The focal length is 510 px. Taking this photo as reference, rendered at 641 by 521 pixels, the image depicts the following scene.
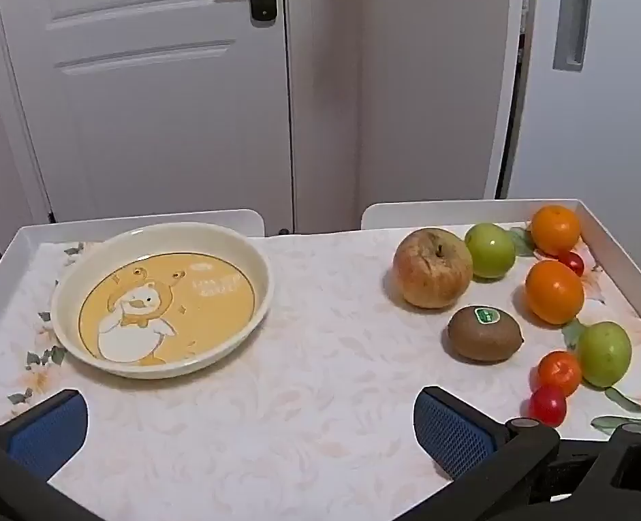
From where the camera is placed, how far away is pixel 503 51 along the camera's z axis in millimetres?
520

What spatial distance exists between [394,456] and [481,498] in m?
0.279

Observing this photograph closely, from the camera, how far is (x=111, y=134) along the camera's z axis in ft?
4.267

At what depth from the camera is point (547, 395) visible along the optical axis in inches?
13.48

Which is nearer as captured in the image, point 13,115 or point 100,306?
point 100,306

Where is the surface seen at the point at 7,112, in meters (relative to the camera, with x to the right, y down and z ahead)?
(-0.863, -0.430, 1.188)

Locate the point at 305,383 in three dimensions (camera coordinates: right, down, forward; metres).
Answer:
(-0.010, 0.094, 0.382)

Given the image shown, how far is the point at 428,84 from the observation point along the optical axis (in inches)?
31.11

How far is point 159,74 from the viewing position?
122.5 cm

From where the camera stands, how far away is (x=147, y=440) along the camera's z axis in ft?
1.091

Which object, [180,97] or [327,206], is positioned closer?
[180,97]

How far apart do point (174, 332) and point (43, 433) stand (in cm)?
31.1

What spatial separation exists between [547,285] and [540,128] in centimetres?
25.0

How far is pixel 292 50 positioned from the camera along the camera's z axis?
1235mm

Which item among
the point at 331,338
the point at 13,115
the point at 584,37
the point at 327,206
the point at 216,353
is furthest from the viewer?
the point at 327,206

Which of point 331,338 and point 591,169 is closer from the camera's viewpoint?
point 331,338

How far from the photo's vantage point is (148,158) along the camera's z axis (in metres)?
1.363

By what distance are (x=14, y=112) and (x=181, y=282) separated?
111.1cm

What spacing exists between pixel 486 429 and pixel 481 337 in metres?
0.294

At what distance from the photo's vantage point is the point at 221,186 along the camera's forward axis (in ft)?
4.766

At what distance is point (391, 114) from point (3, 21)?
1026mm

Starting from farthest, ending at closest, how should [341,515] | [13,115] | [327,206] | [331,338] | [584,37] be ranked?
[327,206], [13,115], [584,37], [331,338], [341,515]

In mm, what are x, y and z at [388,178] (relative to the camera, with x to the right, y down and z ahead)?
(155, -183, 1130)
